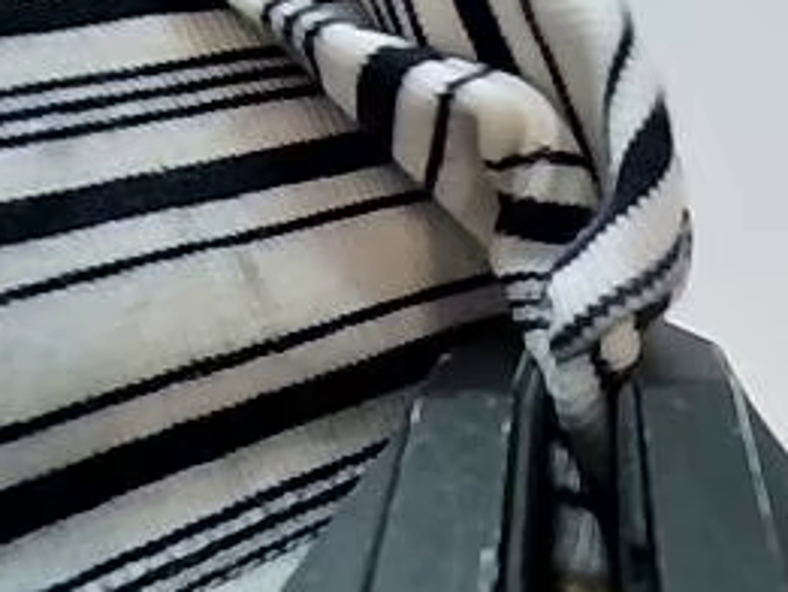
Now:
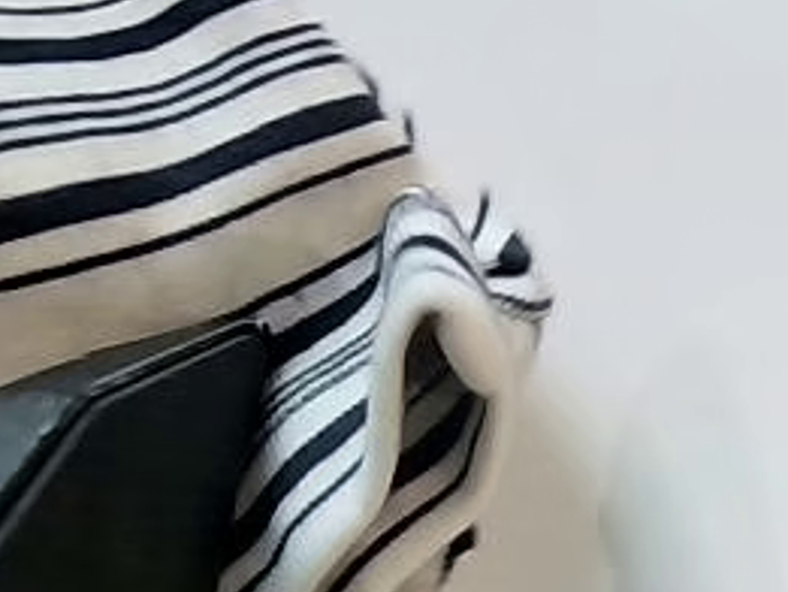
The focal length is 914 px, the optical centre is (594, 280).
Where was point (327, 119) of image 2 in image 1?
moved
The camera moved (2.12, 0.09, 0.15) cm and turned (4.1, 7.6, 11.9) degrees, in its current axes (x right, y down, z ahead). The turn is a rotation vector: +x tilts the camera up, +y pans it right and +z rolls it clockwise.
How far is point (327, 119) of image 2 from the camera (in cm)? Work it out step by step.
Match in image 1: it moved, so can't triangulate
Depth by eye ≈ 11.2 cm
